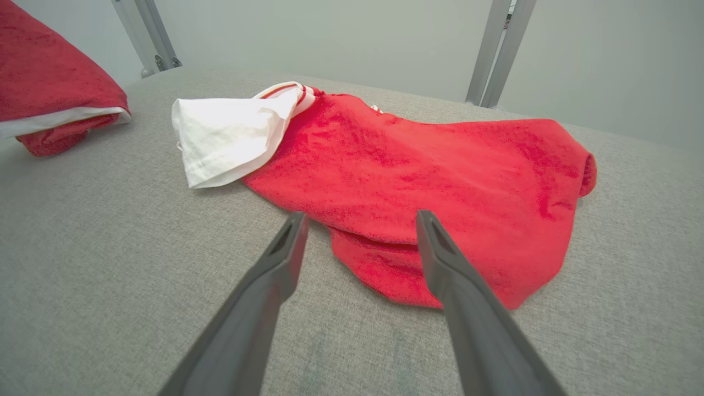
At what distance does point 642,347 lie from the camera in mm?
158

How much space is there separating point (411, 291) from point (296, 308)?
77 millimetres

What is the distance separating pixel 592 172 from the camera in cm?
21.6

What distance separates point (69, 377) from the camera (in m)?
0.168

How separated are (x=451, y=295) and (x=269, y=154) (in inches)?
8.06

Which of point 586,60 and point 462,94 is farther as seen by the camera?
point 462,94

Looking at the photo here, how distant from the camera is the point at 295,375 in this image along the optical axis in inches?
6.24

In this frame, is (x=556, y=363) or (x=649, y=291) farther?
(x=649, y=291)

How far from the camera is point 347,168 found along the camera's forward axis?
0.724 feet

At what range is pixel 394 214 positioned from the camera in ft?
0.576

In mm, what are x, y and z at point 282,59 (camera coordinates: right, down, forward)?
(-200, -402, 780)

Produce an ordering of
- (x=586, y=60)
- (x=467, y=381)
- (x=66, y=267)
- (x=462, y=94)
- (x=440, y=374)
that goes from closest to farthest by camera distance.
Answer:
(x=467, y=381)
(x=440, y=374)
(x=66, y=267)
(x=586, y=60)
(x=462, y=94)

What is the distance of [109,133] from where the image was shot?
13.11 inches

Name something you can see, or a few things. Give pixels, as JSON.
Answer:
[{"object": "held garment", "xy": [44, 83]}]

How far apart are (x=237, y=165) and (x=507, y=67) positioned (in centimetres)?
62.7

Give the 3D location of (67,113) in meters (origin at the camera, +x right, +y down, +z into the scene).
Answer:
(-0.317, -0.094, 0.285)

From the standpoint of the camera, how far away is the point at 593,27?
487 mm

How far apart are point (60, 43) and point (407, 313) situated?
49.0cm
